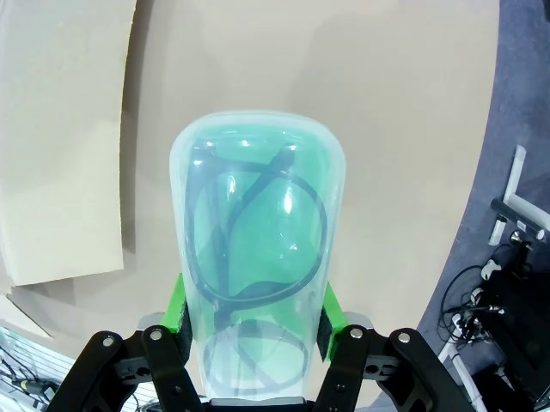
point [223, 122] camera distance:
4 in
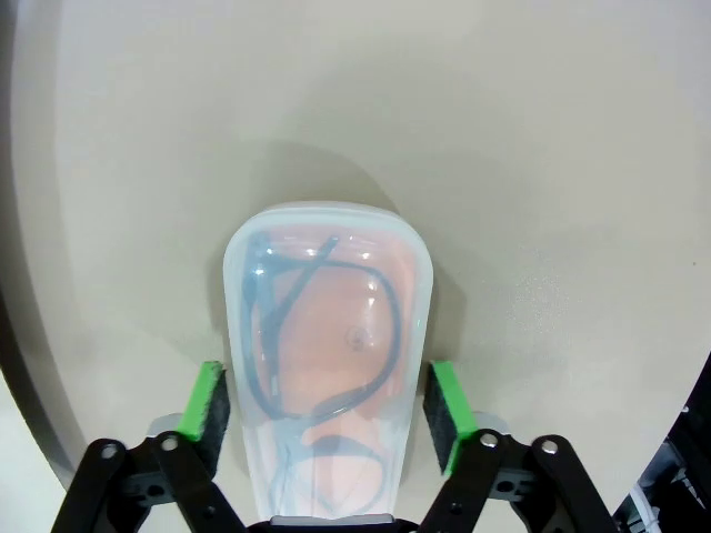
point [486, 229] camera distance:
5 in
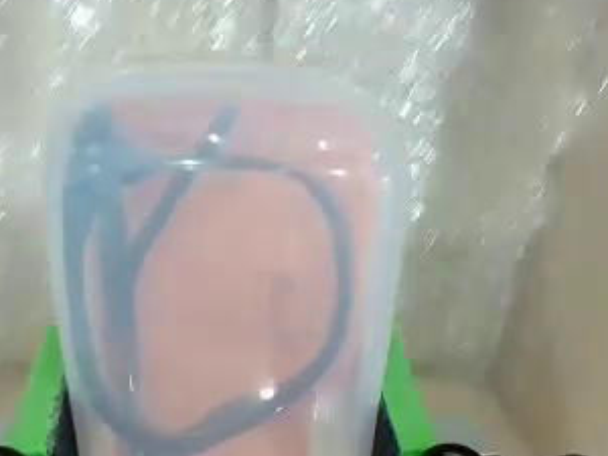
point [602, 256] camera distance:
10 in
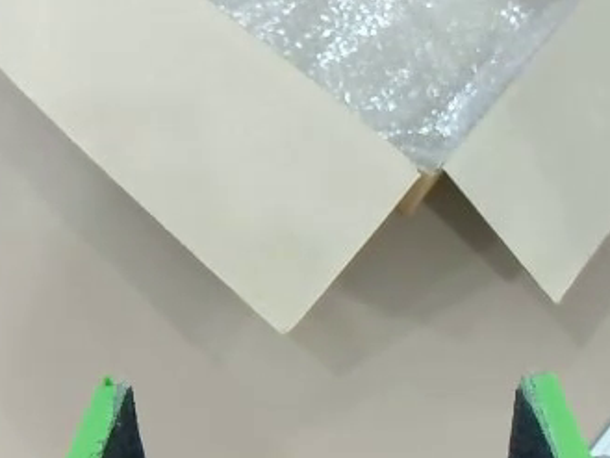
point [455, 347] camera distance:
18 in
